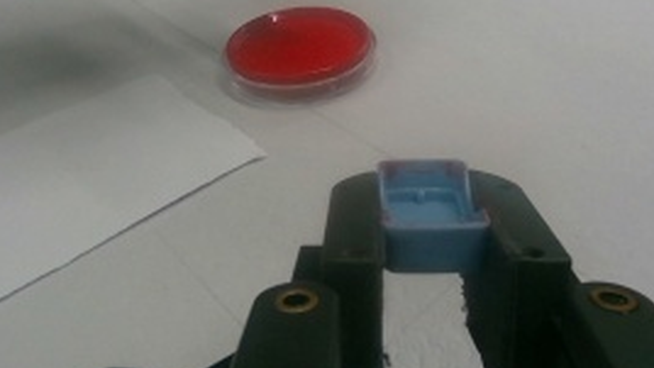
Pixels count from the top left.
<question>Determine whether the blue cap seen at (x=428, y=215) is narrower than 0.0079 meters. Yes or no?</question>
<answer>No</answer>
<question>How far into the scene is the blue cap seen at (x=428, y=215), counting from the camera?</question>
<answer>The blue cap seen at (x=428, y=215) sits about 3.8 inches away.</answer>
